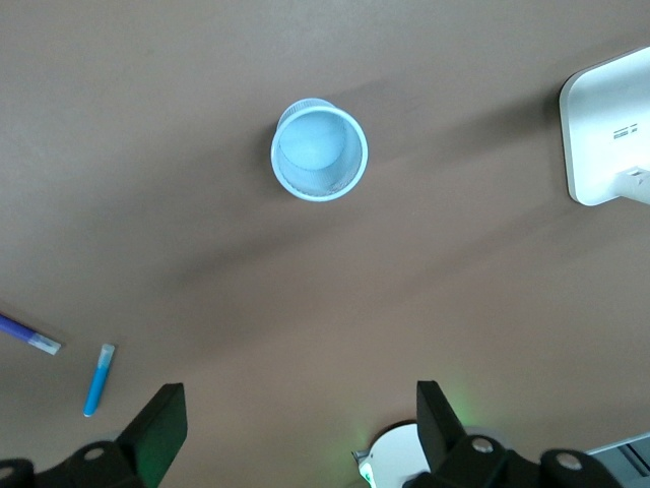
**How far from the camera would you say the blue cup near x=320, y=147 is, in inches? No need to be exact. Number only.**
18

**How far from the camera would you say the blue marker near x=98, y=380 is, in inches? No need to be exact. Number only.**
22

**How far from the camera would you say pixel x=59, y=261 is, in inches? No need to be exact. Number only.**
19

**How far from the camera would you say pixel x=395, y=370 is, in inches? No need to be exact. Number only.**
24

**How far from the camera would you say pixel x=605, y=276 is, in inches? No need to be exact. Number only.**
22

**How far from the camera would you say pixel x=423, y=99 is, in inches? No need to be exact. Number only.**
17

